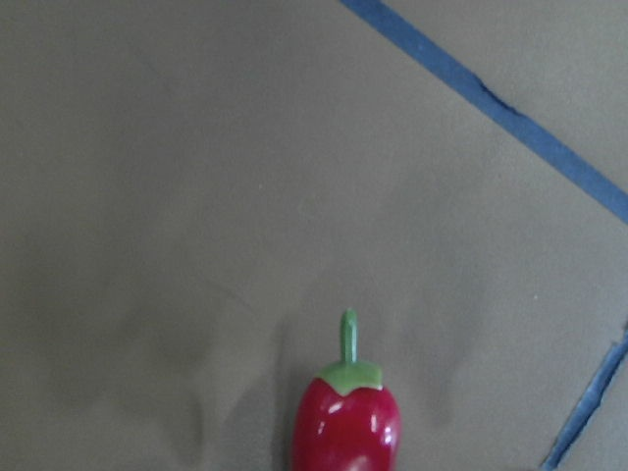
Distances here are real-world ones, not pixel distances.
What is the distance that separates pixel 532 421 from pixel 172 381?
0.138 meters

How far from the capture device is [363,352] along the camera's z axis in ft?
0.551

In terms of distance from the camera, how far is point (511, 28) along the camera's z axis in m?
0.178

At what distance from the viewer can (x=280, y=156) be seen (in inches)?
6.45

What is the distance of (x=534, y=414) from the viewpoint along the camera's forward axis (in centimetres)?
17.8

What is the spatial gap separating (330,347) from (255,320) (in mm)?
29

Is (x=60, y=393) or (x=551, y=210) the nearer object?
(x=60, y=393)

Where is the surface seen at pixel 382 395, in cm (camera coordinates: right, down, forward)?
(2.2, 5.1, 14.7)

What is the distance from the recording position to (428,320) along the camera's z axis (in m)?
0.172

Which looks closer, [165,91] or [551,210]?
[165,91]

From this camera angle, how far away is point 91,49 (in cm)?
15.3

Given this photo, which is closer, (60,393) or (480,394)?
(60,393)

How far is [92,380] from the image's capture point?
0.154 m

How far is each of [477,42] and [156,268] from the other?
0.147 meters

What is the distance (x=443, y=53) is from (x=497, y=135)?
0.038m

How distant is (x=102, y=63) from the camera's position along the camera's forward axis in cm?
15.4

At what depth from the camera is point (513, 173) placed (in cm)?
17.8

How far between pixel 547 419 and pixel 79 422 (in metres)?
0.173

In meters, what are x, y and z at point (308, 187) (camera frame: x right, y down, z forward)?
(-0.002, -0.018, 0.165)

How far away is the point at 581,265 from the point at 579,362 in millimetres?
39

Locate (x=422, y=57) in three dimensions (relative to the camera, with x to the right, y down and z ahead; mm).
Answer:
(41, -68, 172)
